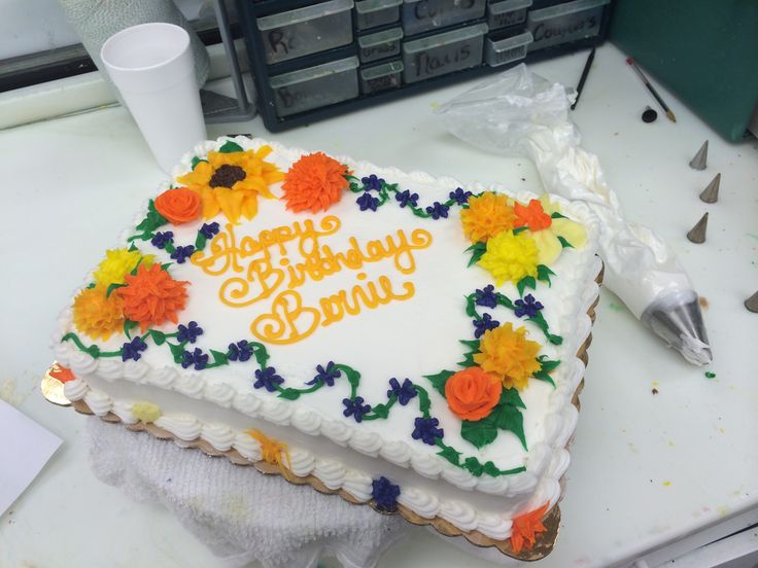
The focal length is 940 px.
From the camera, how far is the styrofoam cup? 78.4 cm.
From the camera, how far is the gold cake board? 59.4 cm.
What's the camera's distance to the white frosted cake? 62.4 cm.
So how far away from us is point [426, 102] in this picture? 94.1 cm.
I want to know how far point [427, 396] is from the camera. 58.8 cm.
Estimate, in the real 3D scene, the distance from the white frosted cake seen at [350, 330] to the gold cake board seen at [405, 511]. 12.2 cm.
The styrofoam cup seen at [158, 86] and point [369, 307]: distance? 29.3 cm.
